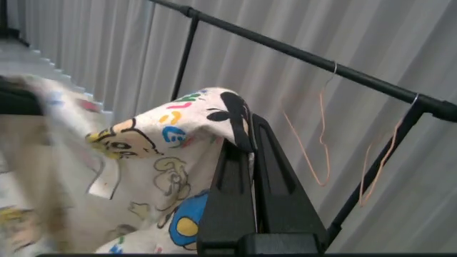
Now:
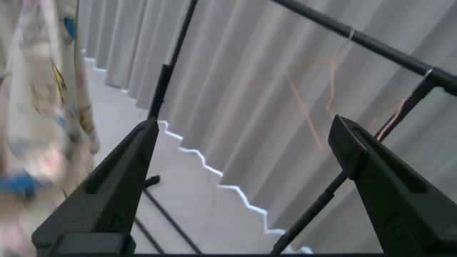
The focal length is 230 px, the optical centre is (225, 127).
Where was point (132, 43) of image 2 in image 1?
[133, 85]
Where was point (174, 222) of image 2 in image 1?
out of view
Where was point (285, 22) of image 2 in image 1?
[275, 56]
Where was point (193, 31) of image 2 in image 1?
[190, 70]
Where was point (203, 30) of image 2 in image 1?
[199, 68]
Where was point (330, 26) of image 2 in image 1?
[313, 62]
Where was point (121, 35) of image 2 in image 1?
[122, 78]
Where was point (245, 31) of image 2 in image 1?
[239, 67]
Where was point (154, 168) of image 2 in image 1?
hidden
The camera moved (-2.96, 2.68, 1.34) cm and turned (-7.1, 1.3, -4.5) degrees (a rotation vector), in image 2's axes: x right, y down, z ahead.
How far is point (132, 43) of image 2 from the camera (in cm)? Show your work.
Same point in image 1: (133, 85)
Lens distortion: small
With the camera's turn undone = (133, 85) rotated by (7.1, -1.3, 4.5) degrees = (129, 46)
Parallax in x = 129 − 132 = -3 px, too small to triangulate
Estimated depth ≈ 184.0 cm
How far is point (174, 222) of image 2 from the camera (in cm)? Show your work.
Same point in image 1: out of view, so can't triangulate
Estimated depth ≈ 118.7 cm
